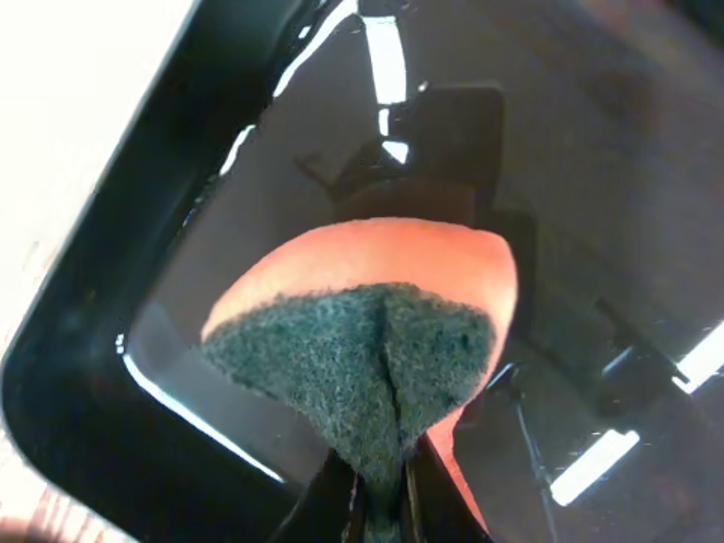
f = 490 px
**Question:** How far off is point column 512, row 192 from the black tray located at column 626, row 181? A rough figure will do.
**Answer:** 29mm

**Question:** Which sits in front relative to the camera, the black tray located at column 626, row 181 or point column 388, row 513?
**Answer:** Point column 388, row 513

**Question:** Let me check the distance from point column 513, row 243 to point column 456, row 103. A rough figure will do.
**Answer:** 40mm

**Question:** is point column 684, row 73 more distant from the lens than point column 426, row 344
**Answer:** Yep

